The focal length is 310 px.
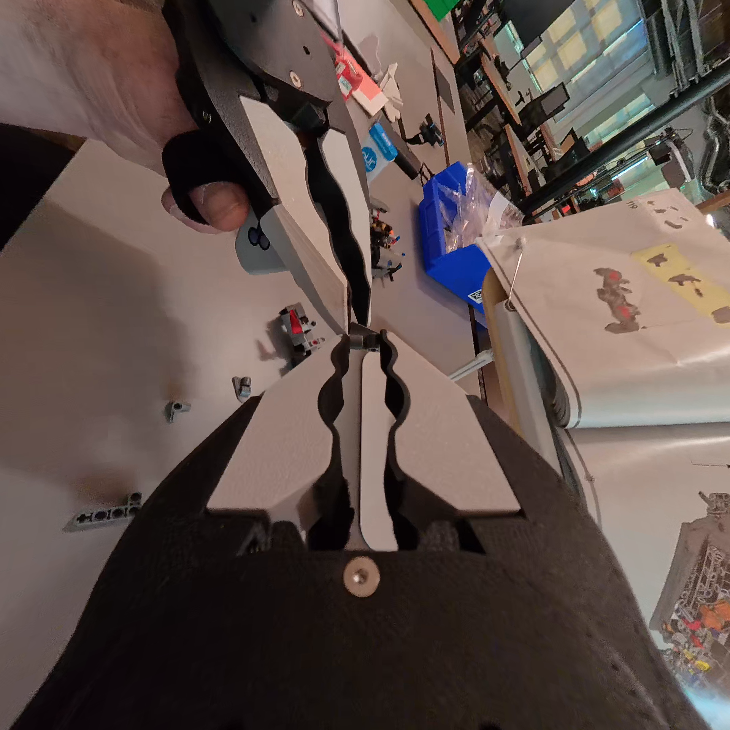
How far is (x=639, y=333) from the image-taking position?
0.230 metres

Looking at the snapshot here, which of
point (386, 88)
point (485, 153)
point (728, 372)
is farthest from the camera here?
point (485, 153)

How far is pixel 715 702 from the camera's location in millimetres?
183

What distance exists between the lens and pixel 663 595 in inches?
7.21

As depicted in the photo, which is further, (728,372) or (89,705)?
(728,372)

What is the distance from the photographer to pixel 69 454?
187mm

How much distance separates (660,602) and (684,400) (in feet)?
0.412

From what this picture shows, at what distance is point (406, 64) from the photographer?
0.931 metres

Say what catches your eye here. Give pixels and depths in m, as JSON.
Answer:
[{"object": "L-shaped beam", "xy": [107, 513], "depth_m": 0.184}]

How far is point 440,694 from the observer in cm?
3.8

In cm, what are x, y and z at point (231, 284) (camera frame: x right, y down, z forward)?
(-12.9, -7.8, 29.7)

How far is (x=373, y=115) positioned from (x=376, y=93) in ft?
0.250

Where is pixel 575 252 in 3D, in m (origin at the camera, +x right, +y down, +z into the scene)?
(0.203, -0.109, 0.295)

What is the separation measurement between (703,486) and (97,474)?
387 mm

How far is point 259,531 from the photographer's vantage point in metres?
0.060

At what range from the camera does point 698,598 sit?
0.598 ft

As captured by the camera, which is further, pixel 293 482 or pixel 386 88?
pixel 386 88

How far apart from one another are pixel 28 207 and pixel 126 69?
0.175 m
